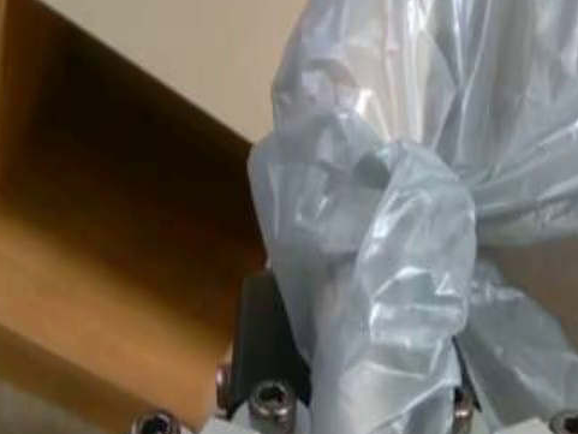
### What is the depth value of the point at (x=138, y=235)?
0.55 m

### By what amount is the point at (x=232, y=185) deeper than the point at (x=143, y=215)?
0.11 m

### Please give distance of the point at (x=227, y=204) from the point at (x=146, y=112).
0.12 m

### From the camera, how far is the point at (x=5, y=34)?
0.33 m

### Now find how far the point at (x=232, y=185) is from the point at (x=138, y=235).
0.15 m

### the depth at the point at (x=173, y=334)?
0.51 m

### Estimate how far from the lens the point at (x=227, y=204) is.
0.65 m

